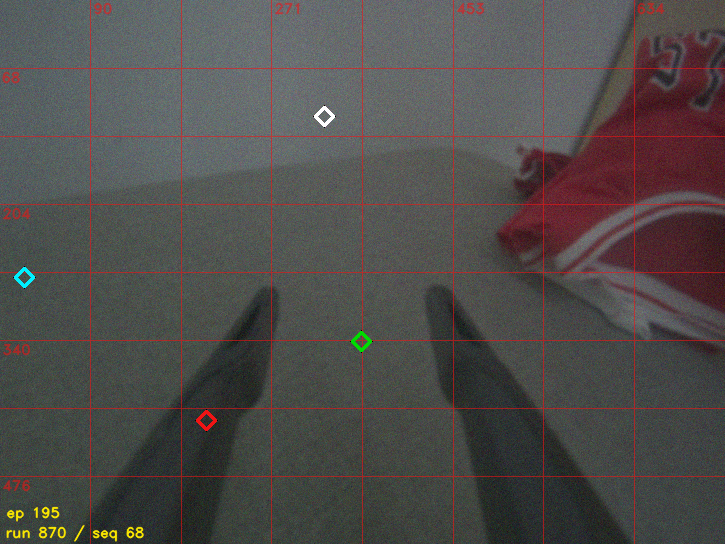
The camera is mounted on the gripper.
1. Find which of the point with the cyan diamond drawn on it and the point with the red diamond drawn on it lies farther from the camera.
point with the cyan diamond drawn on it
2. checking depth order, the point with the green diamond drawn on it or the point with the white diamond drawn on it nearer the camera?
point with the green diamond drawn on it
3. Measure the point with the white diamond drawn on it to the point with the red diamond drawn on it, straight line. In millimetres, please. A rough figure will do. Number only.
608
